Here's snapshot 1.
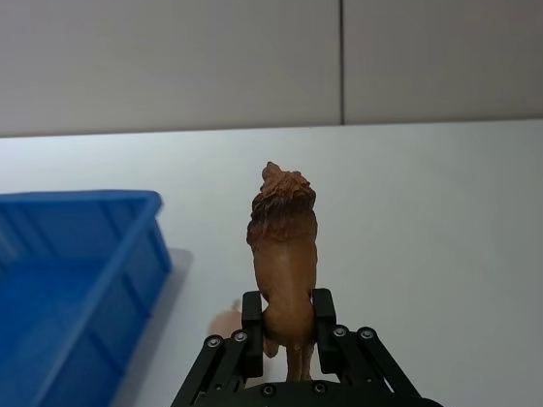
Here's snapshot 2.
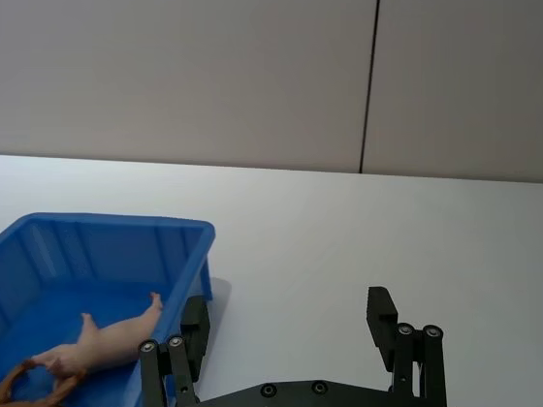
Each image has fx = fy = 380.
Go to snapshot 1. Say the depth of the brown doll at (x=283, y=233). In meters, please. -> 0.154 m
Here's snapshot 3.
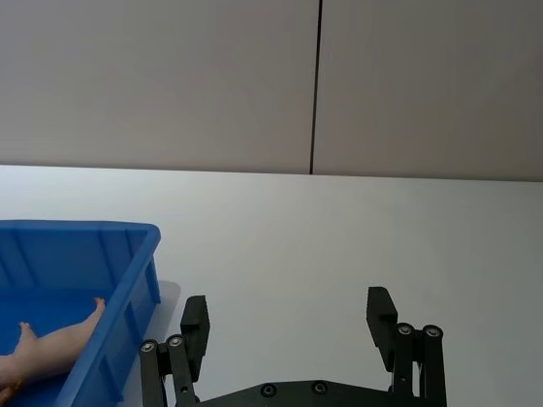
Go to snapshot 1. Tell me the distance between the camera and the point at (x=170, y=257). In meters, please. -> 0.352 m
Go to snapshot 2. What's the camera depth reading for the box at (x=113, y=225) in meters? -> 0.333 m
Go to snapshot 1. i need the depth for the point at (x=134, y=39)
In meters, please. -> 0.499 m
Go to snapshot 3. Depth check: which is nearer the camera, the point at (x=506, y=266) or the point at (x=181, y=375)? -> the point at (x=181, y=375)
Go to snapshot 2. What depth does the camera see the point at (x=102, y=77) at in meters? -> 0.554 m
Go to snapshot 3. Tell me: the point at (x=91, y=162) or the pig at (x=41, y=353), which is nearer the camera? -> the pig at (x=41, y=353)
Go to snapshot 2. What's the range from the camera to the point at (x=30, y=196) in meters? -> 0.512 m
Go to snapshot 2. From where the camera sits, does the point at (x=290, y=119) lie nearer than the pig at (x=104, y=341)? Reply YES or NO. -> NO
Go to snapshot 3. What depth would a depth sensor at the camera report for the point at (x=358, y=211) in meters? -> 0.476 m
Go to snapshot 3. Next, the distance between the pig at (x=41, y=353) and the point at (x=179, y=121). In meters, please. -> 0.363 m
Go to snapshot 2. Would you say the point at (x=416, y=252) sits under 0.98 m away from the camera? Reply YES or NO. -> YES
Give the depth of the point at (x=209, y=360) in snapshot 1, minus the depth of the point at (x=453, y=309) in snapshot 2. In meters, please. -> -0.198 m
